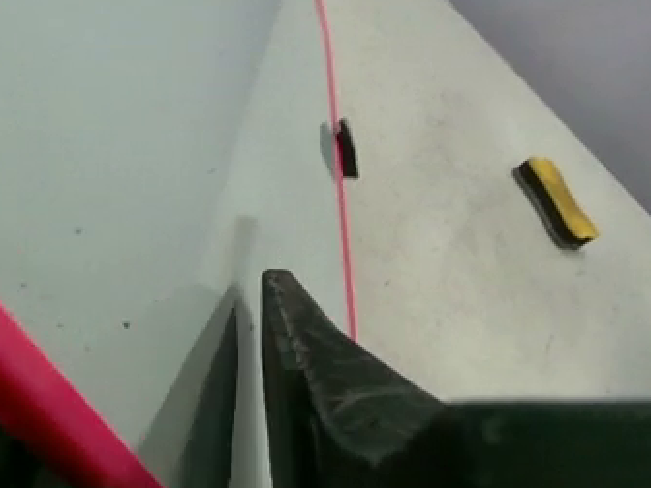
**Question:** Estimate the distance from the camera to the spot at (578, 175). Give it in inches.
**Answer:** About 27.5 inches.

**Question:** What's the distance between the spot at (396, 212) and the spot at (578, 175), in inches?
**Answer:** About 12.7 inches.

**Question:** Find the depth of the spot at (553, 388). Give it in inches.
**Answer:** About 17.6 inches.

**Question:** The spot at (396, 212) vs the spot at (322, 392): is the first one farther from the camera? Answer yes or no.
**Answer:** Yes.

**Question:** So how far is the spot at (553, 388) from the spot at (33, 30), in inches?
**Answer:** About 15.7 inches.

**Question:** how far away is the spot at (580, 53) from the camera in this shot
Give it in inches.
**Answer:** About 30.6 inches.

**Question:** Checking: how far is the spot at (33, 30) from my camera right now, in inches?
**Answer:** About 4.0 inches.

